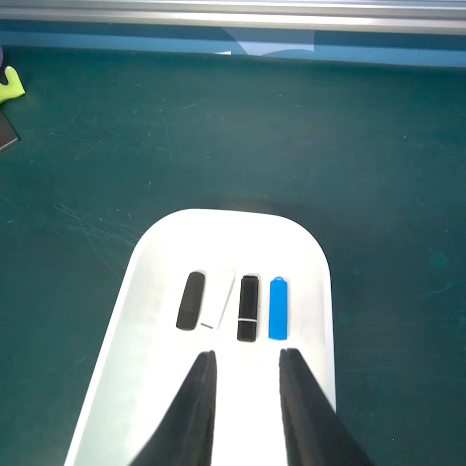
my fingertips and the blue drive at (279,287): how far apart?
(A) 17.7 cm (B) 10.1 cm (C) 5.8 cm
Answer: (A)
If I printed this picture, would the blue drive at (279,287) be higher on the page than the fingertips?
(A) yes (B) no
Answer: (A)
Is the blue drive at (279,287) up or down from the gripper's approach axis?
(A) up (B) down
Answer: (B)
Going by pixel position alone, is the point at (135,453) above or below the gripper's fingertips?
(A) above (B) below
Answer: (B)
